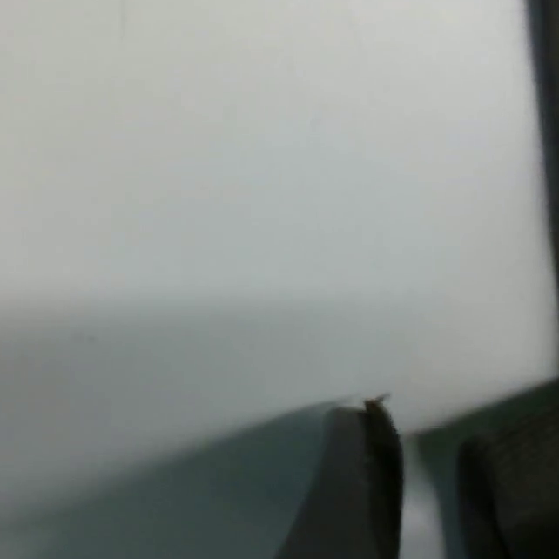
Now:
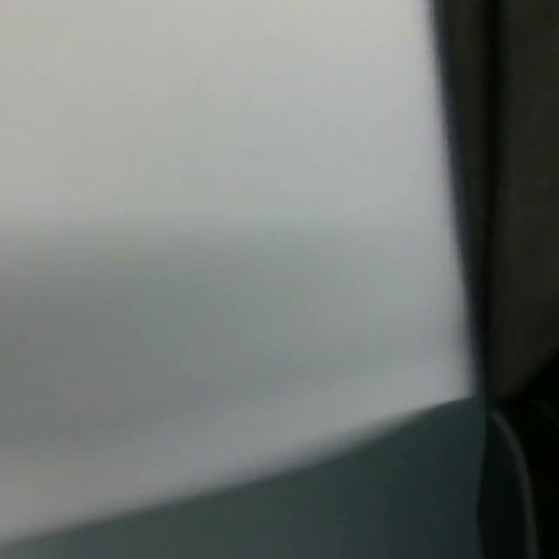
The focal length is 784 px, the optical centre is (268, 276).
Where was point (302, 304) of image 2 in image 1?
[403, 338]
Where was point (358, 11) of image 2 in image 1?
[472, 65]
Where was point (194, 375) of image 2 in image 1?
[295, 401]
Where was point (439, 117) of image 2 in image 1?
[542, 167]
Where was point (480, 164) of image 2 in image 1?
out of view
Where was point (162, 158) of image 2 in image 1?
[283, 190]
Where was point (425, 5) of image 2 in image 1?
[534, 63]
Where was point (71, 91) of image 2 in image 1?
[207, 124]
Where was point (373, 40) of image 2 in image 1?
[485, 92]
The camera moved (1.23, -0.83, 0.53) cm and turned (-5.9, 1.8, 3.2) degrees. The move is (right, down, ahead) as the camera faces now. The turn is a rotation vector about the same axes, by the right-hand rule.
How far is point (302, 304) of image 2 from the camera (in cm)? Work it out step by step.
Same point in image 1: (403, 338)
Lens distortion: small
Corrected for the turn = (403, 338) rotated by (5.9, -1.8, -3.2) degrees = (378, 250)
Parallax in x = 378 - 302 = 76 px
Pixels from centre = 378 - 268 = 110 px
Depth = (focal length * move right - pixels from centre * move ahead) / parallax = (784 * 1.23 - 110 * 0.53) / 76 = (964.32 - 58.3) / 76 = 906.02 / 76 = 11.9 cm
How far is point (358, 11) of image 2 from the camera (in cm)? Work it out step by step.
Same point in image 1: (472, 65)
Lens distortion: small
Corrected for the turn = (472, 65) rotated by (5.9, -1.8, -3.2) degrees = (438, -33)
Parallax in x = 438 - 358 = 80 px
Pixels from centre = 438 - 268 = 170 px
Depth = (focal length * move right - pixels from centre * move ahead) / parallax = (784 * 1.23 - 170 * 0.53) / 80 = (964.32 - 90.1) / 80 = 874.22 / 80 = 10.9 cm
